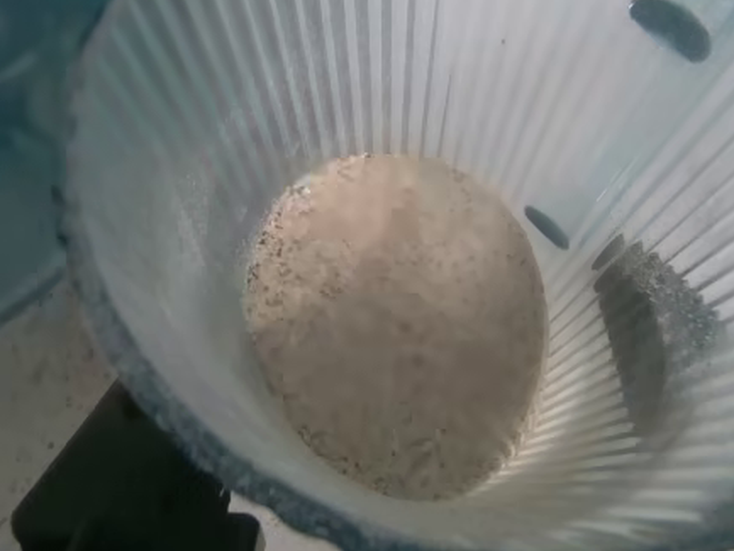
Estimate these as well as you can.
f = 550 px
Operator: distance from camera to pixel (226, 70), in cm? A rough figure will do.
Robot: 11
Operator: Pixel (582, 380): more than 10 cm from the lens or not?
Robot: Yep.
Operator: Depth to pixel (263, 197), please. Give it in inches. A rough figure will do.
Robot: 6
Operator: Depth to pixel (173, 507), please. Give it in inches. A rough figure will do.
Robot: 3
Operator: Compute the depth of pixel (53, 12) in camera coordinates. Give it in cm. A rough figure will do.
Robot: 14
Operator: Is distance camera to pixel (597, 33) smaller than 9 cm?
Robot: Nope.
